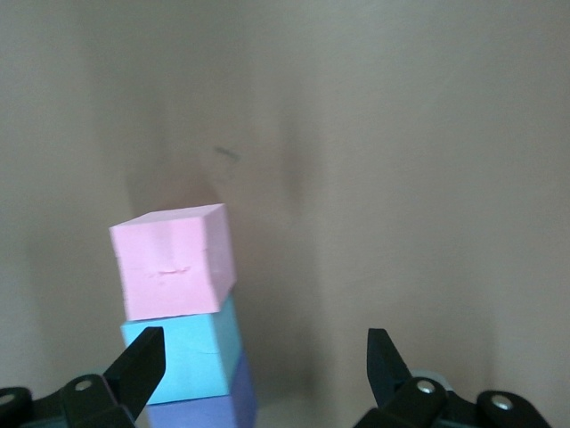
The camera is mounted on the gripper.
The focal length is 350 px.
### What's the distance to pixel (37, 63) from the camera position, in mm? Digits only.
255

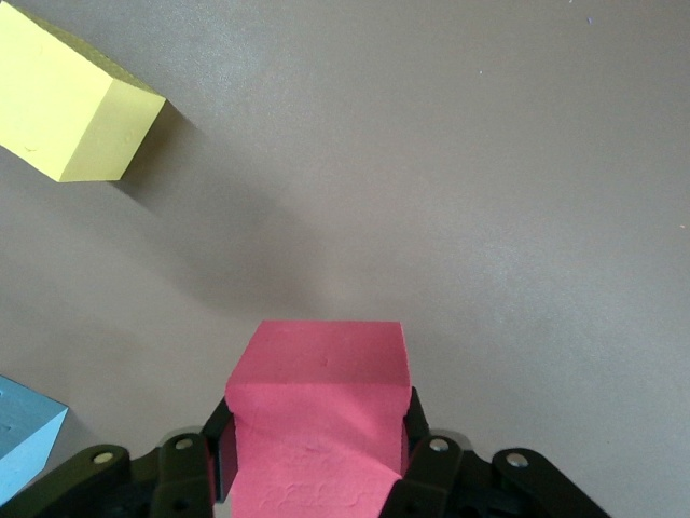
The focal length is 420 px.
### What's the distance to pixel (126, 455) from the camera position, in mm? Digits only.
110

